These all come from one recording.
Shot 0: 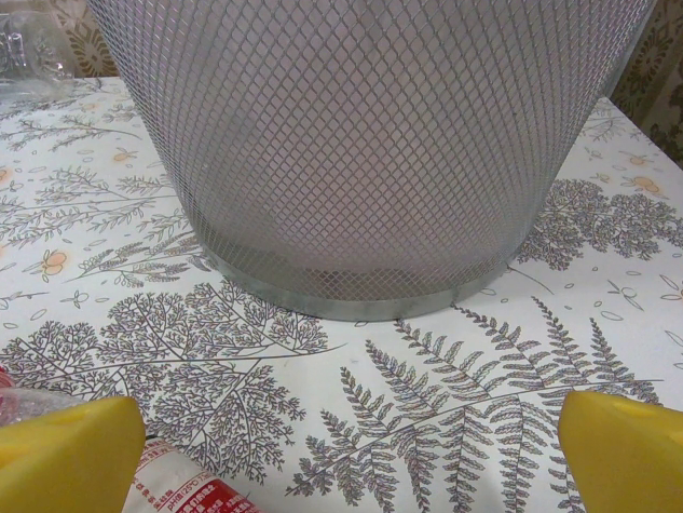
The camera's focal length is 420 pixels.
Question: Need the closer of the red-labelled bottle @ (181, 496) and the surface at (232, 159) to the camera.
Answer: The red-labelled bottle @ (181, 496)

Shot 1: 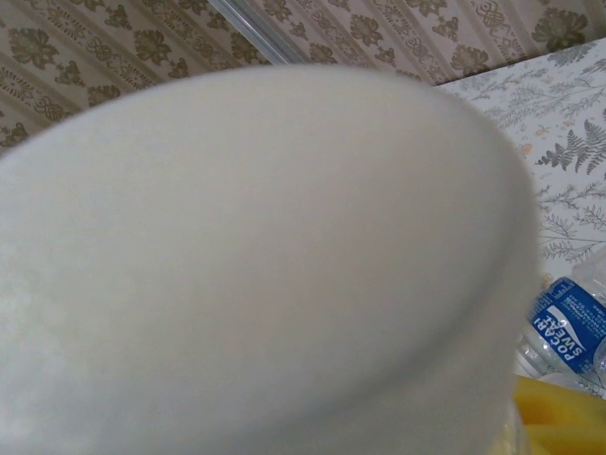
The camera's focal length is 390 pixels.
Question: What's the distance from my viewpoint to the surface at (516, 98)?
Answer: About 21.5 inches

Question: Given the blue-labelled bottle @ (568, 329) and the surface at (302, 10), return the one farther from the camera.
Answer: The surface at (302, 10)

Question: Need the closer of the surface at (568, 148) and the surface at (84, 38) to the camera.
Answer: The surface at (568, 148)

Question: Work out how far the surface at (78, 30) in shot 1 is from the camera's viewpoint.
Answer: About 26.7 inches

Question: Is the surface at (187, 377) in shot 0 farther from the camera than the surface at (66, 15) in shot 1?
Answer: No

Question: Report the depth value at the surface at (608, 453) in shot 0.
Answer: About 3.1 inches

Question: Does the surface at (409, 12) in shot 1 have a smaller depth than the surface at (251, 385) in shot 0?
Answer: No

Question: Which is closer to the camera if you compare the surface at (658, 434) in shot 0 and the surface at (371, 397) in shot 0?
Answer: The surface at (658, 434) in shot 0

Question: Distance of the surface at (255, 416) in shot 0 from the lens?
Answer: About 6.8 inches

